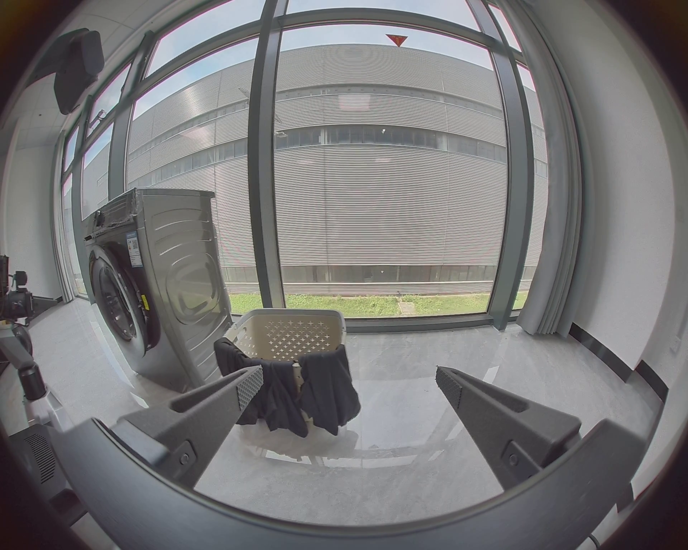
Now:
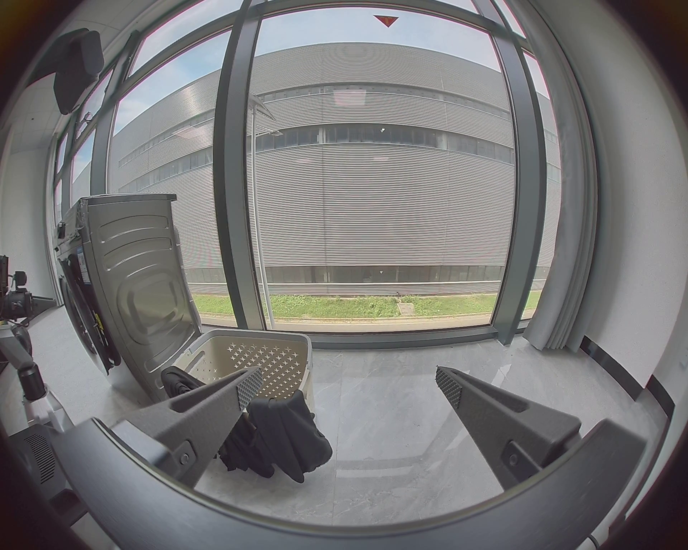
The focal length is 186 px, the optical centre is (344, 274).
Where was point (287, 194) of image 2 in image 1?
[312, 196]
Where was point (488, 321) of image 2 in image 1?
[484, 310]
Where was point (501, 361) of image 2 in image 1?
[497, 344]
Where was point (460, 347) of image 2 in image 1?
[459, 331]
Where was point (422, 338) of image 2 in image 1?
[426, 323]
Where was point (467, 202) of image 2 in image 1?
[464, 205]
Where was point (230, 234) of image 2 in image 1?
[263, 229]
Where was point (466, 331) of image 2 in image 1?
[464, 318]
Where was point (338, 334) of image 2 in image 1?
[352, 320]
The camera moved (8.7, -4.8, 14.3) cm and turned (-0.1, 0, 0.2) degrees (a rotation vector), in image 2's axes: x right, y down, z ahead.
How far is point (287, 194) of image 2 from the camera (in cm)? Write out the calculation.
Match in image 1: (312, 196)
Lens distortion: too large to triangulate
Depth by eye ≈ 79.1 cm
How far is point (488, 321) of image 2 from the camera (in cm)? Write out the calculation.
Match in image 1: (484, 310)
Lens distortion: too large to triangulate
Depth by eye ≈ 100.1 cm
